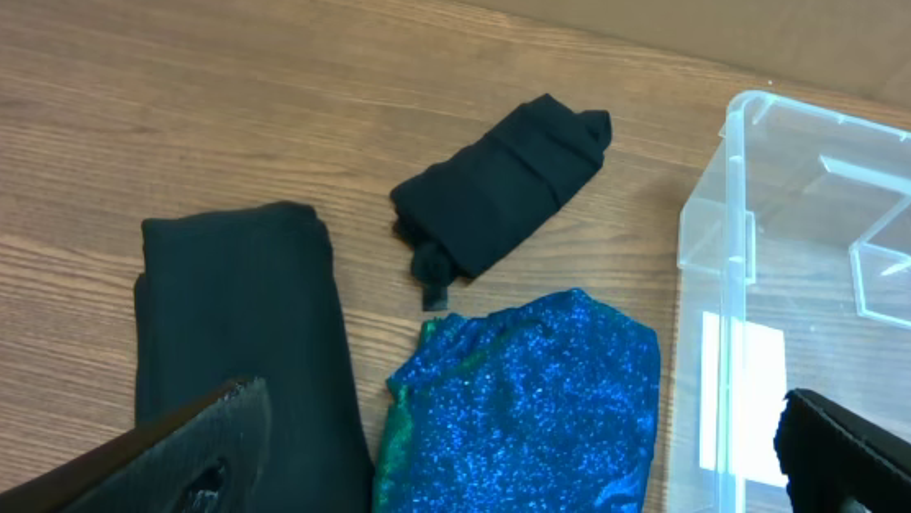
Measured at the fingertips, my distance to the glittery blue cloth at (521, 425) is 243 mm.
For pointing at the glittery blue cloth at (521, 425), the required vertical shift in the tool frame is down.
